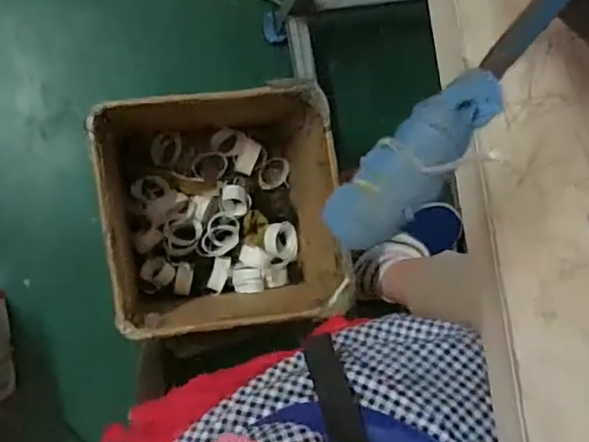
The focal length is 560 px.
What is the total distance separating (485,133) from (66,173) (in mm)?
753

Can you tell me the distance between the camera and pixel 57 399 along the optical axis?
0.888 m

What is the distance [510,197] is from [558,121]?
0.050 m

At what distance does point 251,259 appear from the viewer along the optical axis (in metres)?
0.882

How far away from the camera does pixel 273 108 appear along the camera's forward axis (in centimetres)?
88.5

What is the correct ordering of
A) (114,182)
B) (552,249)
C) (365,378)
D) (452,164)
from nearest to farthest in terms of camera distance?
1. (452,164)
2. (552,249)
3. (365,378)
4. (114,182)

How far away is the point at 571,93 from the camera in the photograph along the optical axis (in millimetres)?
316

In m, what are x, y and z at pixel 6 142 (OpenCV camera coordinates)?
(-0.463, -0.126, 0.845)

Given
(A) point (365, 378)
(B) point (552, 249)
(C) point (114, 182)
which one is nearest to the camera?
(B) point (552, 249)

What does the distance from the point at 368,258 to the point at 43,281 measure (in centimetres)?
53.4

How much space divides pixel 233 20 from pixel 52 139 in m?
0.366

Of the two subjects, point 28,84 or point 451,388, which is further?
point 28,84

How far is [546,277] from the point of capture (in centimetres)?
31.3

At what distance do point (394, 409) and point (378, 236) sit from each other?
25.2 centimetres

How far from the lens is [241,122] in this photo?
88.4cm

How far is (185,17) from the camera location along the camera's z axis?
935 mm

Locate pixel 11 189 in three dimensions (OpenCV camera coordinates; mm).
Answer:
(-459, -50, 853)

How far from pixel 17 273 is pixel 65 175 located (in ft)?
0.589

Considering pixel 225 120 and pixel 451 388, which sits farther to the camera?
pixel 225 120

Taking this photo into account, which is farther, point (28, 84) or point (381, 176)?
point (28, 84)

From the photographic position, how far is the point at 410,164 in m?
0.207

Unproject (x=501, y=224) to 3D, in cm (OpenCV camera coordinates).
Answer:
(10.6, 0.1, 30.7)

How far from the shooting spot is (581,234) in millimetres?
317
